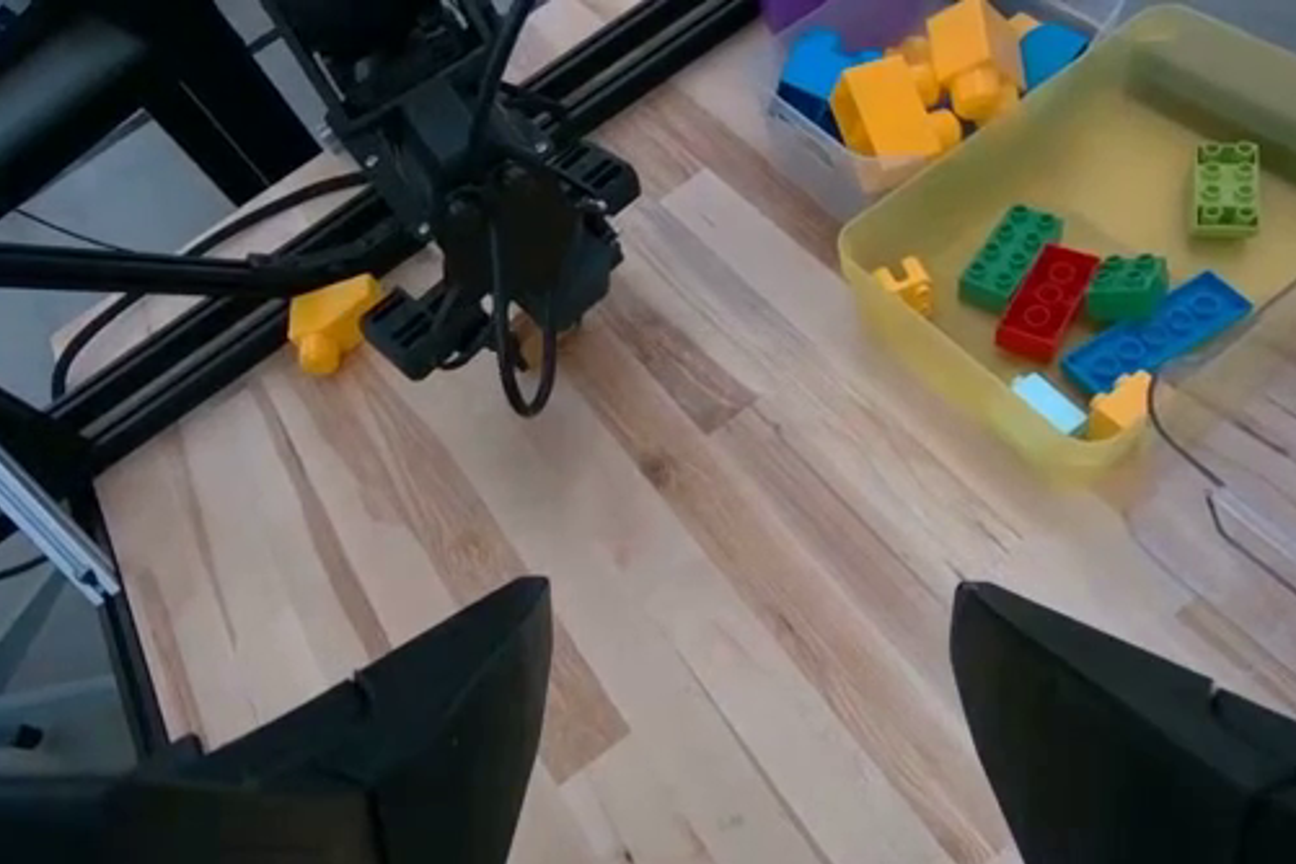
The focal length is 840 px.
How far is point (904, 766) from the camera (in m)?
0.392
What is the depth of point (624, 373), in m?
0.542
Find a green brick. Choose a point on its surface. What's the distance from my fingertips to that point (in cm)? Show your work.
Where the fingertips would meet: pixel (757, 611), depth: about 10.9 cm
Green brick: pixel (1028, 228), depth: about 48.9 cm
Forward = object depth - fingertip depth = 48.9 - 10.9 = 38.0 cm
Right of the fingertips: about 19.5 cm
Down from the fingertips: about -15.8 cm
Straight-line distance = sqrt(forward^2 + right^2 + down^2) = sqrt(38.0^2 + 19.5^2 + (-15.8)^2) = 45.5 cm
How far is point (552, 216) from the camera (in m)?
0.372
